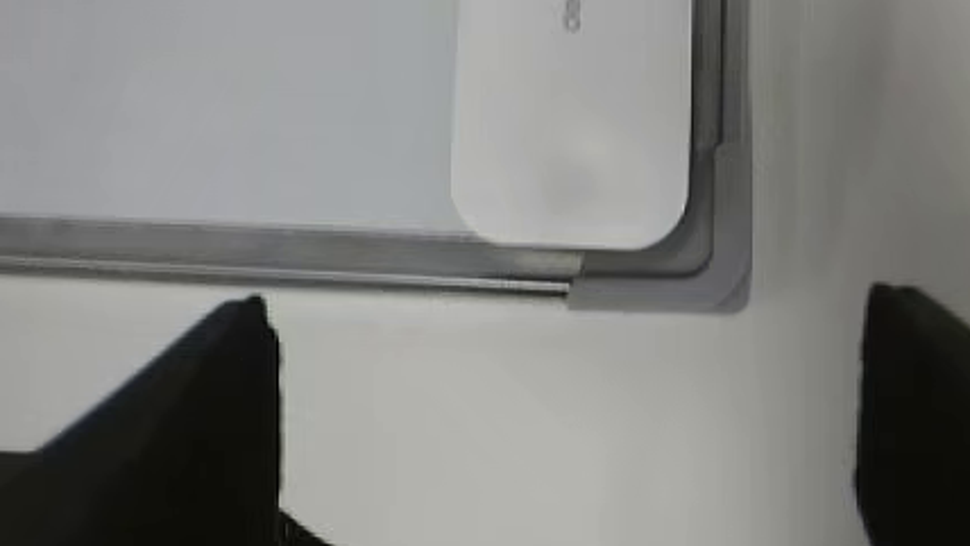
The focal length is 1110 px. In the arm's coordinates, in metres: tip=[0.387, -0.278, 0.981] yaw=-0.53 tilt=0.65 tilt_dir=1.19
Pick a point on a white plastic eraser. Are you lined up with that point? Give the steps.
White plastic eraser: pixel (576, 3)
Where the gripper would land if lowered vertically: (626, 374)
Offset right in the image ≈ -0.011 m
Offset up in the image ≈ 0.098 m
Image right, in the arm's axes = (cos(yaw), sin(yaw)) = (cos(-0.53), sin(-0.53)) = (0.863, -0.506)
Image up, in the arm's axes = (-sin(yaw), cos(yaw)) = (0.506, 0.863)
Move = offset right × image right + offset up × image up = -0.011 × (0.863, -0.506) + 0.098 × (0.506, 0.863) = (0.040, 0.090) m
Target = tip + move = (0.387, -0.278) + (0.040, 0.090) = (0.427, -0.188) m
Length of the move = √(0.040² + 0.090²) = 0.098 m
Lined up (within 0.02 m)? 0.098 ≥ 0.02, so no
